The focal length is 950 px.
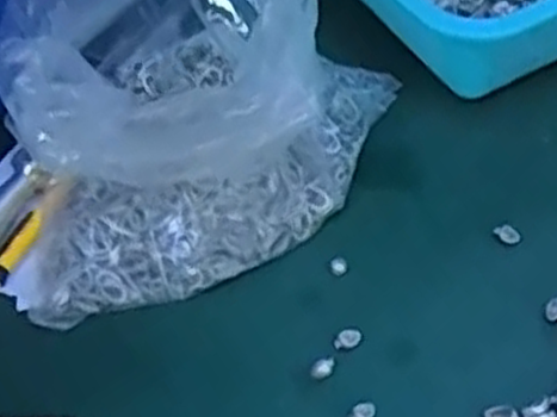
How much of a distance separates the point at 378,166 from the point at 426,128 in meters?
0.038

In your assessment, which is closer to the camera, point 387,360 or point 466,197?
point 387,360

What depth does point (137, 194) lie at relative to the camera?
0.434 meters

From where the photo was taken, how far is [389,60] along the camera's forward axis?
0.507 m

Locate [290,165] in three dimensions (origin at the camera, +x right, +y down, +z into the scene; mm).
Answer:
(6, -20, 431)

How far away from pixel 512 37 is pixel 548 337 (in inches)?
5.51

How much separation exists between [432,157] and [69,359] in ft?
0.631

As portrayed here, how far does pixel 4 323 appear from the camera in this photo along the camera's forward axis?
0.434 m

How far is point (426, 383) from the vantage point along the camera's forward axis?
1.253 feet

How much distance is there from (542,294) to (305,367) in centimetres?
10.6

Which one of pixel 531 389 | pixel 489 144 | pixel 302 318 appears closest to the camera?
pixel 531 389

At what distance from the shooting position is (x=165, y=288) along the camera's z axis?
0.425m

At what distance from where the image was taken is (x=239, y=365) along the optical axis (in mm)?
400

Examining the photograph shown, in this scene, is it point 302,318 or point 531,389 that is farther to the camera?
point 302,318

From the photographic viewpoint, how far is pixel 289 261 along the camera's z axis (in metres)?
0.433

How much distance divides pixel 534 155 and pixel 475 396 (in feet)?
0.452

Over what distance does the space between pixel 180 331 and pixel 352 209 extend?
3.82 inches

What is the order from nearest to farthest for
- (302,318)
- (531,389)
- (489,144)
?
(531,389), (302,318), (489,144)

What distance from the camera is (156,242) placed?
1.399 feet

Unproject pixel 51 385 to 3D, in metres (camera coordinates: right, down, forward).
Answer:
(-0.094, 0.074, 0.412)

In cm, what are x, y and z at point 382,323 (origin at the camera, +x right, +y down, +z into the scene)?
(4.4, 4.9, 40.4)

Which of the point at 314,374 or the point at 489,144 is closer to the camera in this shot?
the point at 314,374

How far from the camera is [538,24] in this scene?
1.405ft
